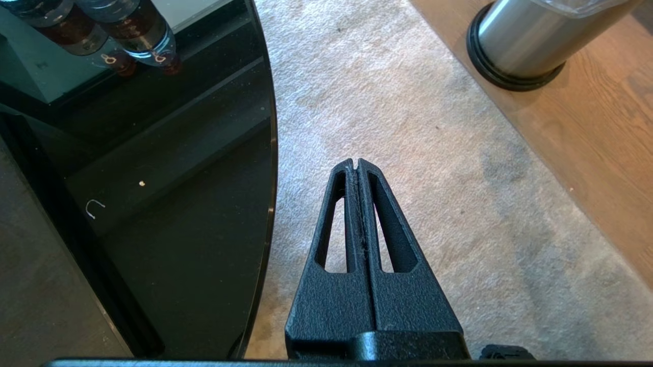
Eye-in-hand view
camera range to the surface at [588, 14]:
518mm
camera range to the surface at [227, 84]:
268mm
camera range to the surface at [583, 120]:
747mm
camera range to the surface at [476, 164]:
716mm
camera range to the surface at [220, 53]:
271mm
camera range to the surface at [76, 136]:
263mm
